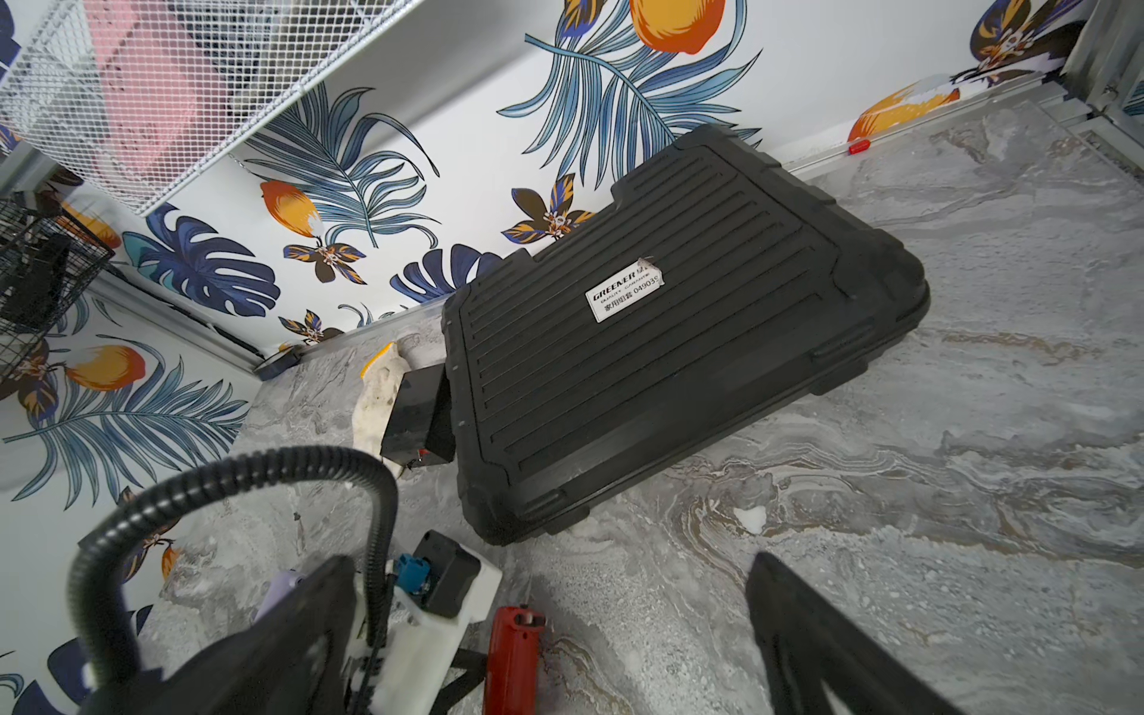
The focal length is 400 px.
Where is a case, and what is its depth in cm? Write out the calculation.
Location: (650, 328)
Endpoints: (457, 469), (841, 207)
Span in the image = √((841 − 457)² + (469 − 207)²) = 465 px
Actual span ≈ 35.9 cm
Distance from the camera = focal length × actual span ÷ span in the image = 400 × 35.9 ÷ 465 = 30.9 cm
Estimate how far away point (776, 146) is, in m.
0.452
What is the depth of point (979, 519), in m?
0.238
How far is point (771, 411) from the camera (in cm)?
30.2
